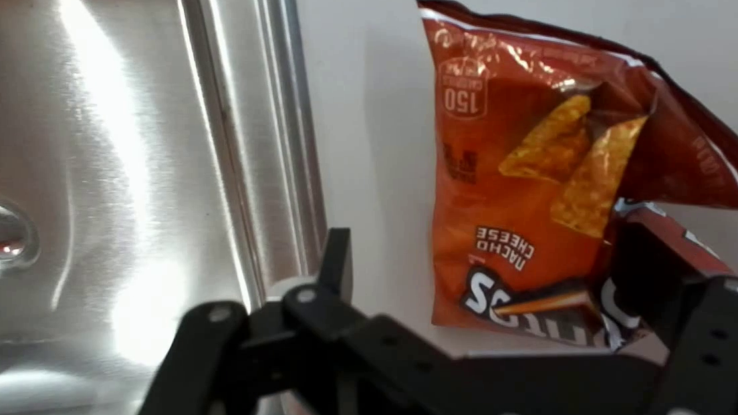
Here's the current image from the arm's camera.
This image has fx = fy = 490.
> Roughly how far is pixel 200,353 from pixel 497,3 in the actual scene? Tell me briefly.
~7.0 inches
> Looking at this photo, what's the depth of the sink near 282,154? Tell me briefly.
8.1 inches or so.
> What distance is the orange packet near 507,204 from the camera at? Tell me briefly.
Estimated at 6.8 inches.
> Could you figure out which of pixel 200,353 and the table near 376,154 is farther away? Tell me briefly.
That would be the table near 376,154.
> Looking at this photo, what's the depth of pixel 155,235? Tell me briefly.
Approximately 13.2 inches.
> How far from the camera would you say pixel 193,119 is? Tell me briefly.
Looks like 11.9 inches.
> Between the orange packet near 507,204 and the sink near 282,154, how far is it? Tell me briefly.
Straight line: 3.7 inches.
